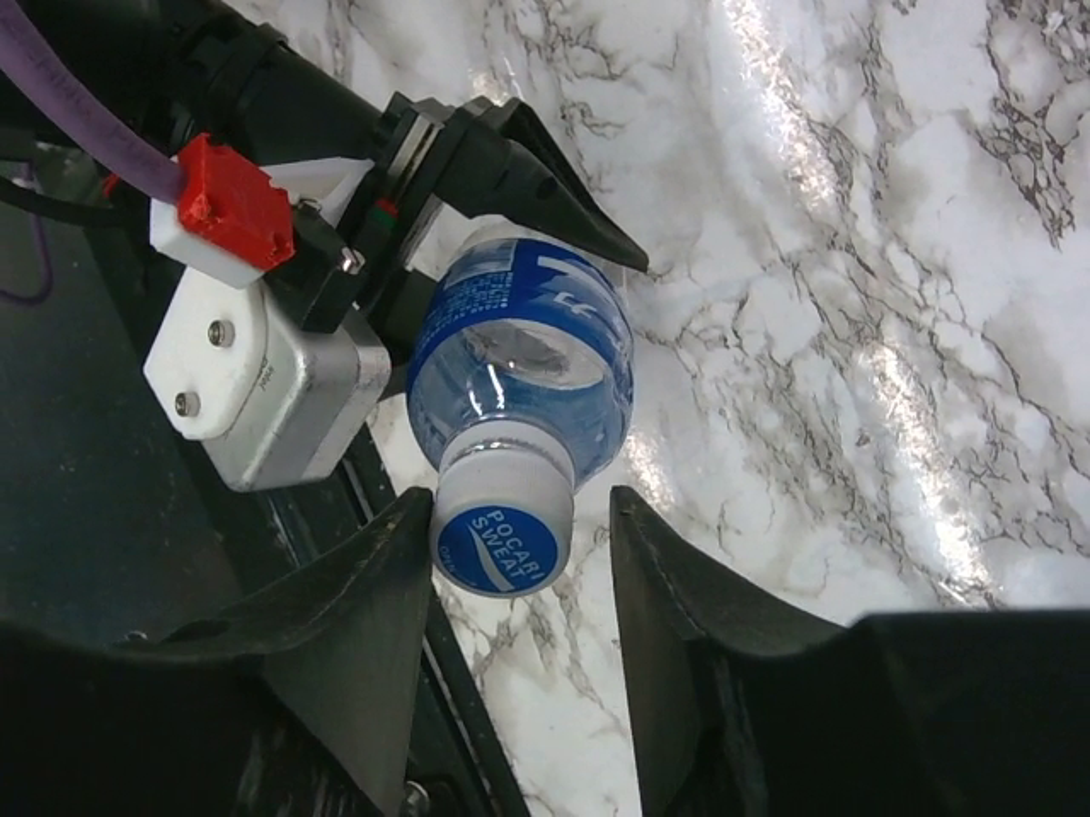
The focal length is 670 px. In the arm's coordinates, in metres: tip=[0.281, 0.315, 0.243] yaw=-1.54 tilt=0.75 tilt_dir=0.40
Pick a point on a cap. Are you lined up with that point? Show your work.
Cap: pixel (504, 497)
Going straight down, the gripper lands at: (522, 500)
Gap right in the image: about 0.003 m
Gap up in the image: about 0.007 m
Image right, in the arm's axes = (cos(yaw), sin(yaw)) = (cos(-1.54), sin(-1.54)) = (0.031, -1.000)
Image up, in the arm's axes = (-sin(yaw), cos(yaw)) = (1.000, 0.031)
Move = gap right * image right + gap up * image up = 0.003 * (0.031, -1.000) + 0.007 * (1.000, 0.031) = (0.007, -0.003) m
New position = tip + move = (0.281, 0.315) + (0.007, -0.003) = (0.288, 0.312) m
Length of the move = sqrt(0.007^2 + (-0.003)^2) = 0.008 m
Lined up (within 0.02 m)? 0.008 < 0.02, so yes
